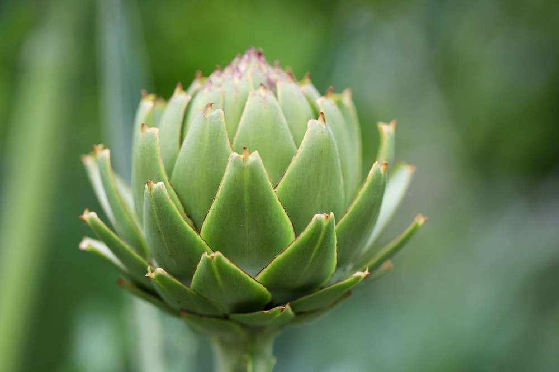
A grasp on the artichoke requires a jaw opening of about 9.7 centimetres.
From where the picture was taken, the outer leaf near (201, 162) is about 24.9 centimetres away.
